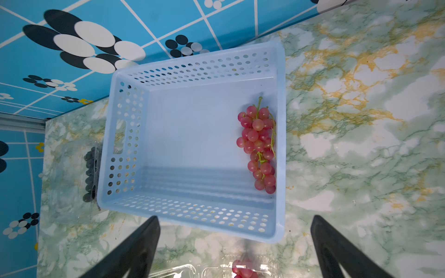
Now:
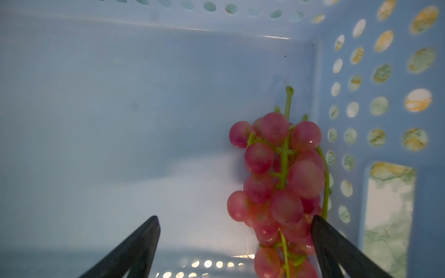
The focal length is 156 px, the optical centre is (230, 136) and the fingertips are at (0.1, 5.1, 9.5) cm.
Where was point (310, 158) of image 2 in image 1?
[265, 120]
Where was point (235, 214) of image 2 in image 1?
[239, 144]
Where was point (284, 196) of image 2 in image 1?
[255, 134]
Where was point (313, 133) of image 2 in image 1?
[265, 111]
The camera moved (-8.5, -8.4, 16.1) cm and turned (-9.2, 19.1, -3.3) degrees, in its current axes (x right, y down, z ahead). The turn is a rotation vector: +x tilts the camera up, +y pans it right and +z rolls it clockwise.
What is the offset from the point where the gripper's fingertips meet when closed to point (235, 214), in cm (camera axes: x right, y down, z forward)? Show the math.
In image 1: (239, 144)
Lens distortion: small
Without the rotation = (239, 144) rotated by (9.2, -19.1, 3.3) degrees = (186, 117)
Disparity in y = 117 − 214 = -97 px
Pixels from centre = 117 − 136 = -19 px
Depth = (focal length × move down − pixels from centre × move ahead) ÷ disparity = (156 × (-8.4) − (-19) × 16.1) ÷ (-97) = (-1310.4 − (-305.9)) ÷ (-97) = -1004.5 ÷ (-97) = 10.4 cm
Right of the camera ≈ 0.3 cm
Down from the camera ≈ 4.8 cm
Offset = (right, down, depth) − fingertips = (0.3, 4.8, 10.4) − (0.1, 5.1, 9.5) = (0.2, -0.3, 0.9) cm
Would closing now pinch that exact spot? maybe
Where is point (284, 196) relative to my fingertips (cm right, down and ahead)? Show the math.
In image 1: (255, 134)
Lens distortion: small
Without the rotation = (255, 134) rotated by (9.2, -19.1, 3.3) degrees = (203, 108)
Disparity in y = 108 − 196 = -88 px
Pixels from centre = 108 − 136 = -28 px
Depth = (focal length × move down − pixels from centre × move ahead) ÷ disparity = (156 × (-8.4) − (-28) × 16.1) ÷ (-88) = (-1310.4 − (-450.8)) ÷ (-88) = -859.6 ÷ (-88) = 9.8 cm
Right of the camera ≈ 3.4 cm
Down from the camera ≈ 3.6 cm
Offset = (right, down, depth) − fingertips = (3.4, 3.6, 9.8) − (0.1, 5.1, 9.5) = (3.3, -1.5, 0.3) cm
Would closing now pinch that exact spot? maybe
